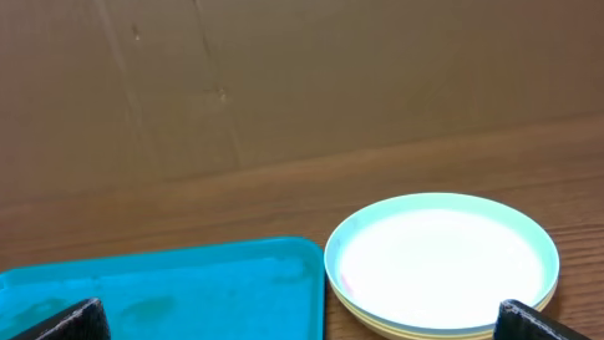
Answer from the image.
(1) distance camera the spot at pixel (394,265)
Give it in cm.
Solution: 36.6 cm
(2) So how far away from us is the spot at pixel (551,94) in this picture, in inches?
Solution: 22.7 in
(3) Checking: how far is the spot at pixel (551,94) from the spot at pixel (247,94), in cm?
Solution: 44.0 cm
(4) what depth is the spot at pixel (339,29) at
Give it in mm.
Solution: 563 mm
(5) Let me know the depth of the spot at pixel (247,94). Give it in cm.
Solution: 61.1 cm
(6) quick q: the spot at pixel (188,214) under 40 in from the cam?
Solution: yep
